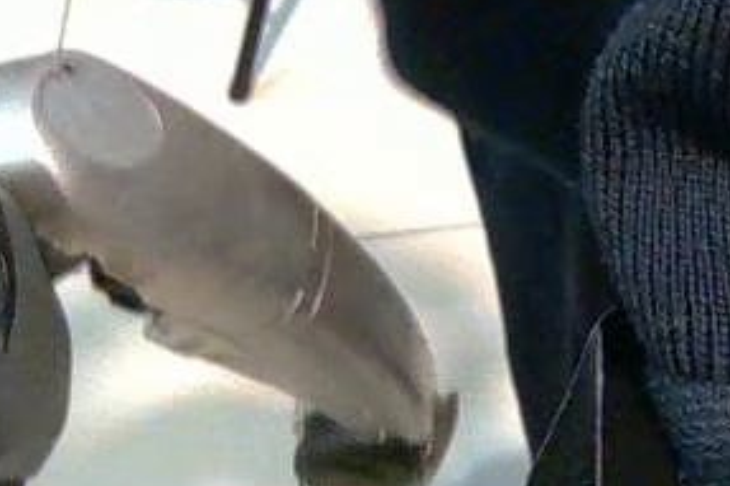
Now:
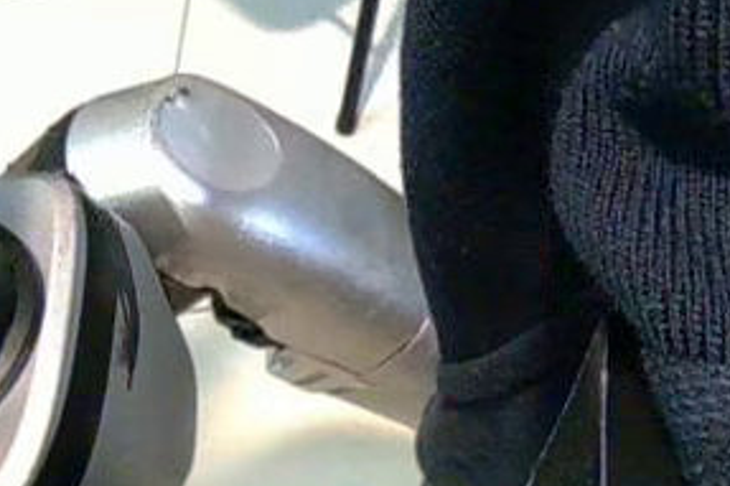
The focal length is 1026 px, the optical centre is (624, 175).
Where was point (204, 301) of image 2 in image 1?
[82, 268]
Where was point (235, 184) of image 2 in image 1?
[115, 158]
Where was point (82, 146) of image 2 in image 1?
out of view
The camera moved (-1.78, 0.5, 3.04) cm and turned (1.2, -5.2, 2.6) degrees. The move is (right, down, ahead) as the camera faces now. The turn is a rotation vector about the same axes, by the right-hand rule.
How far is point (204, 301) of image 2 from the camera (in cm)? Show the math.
Same point in image 1: (82, 268)
Lens distortion: small
With the camera's turn undone = (82, 268) rotated by (-1.2, 5.2, -2.6) degrees = (200, 307)
Shift in y = 307 - 301 = 6 px, too small to triangulate
Depth by eye ≈ 38.5 cm
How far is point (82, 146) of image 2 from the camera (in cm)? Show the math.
Same point in image 1: out of view, so can't triangulate
Depth by eye ≈ 35.5 cm
